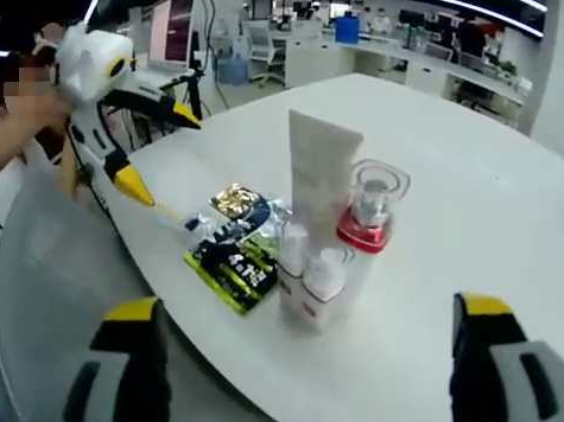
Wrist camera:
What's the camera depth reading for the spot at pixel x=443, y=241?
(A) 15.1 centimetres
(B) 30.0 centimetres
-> B
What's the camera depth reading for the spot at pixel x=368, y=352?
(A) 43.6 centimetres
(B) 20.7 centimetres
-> B
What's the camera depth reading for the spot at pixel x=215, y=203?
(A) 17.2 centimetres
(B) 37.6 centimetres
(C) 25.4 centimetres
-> B
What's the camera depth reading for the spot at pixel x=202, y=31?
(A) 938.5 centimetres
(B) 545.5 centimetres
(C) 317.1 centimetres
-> C
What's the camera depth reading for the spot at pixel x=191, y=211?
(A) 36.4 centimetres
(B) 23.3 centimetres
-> A
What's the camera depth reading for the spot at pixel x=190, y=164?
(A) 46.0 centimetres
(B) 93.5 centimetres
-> A
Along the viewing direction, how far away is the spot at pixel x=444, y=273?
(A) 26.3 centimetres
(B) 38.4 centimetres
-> A
